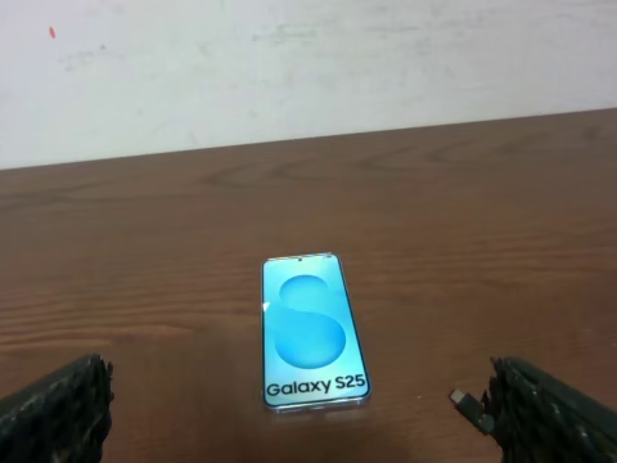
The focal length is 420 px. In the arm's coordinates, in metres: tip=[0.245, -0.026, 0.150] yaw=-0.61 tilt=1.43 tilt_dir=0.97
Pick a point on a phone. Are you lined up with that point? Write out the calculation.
Phone: at (315, 377)
Spot straight below the gripper: below the image
Offset right in the image ≈ 0.007 m
Offset up in the image ≈ 0.112 m
Image right, in the arm's axes = (cos(yaw), sin(yaw)) = (cos(-0.61), sin(-0.61)) = (0.820, -0.573)
Image up, in the arm's axes = (-sin(yaw), cos(yaw)) = (0.573, 0.820)
Move = offset right × image right + offset up × image up = 0.007 × (0.820, -0.573) + 0.112 × (0.573, 0.820) = (0.070, 0.088) m
New position = tip + move = (0.245, -0.026) + (0.070, 0.088) = (0.315, 0.062) m
Distance to move = √(0.070² + 0.088²) = 0.112 m
Lined up (within 0.02 m)? 0.112 ≥ 0.02, so no
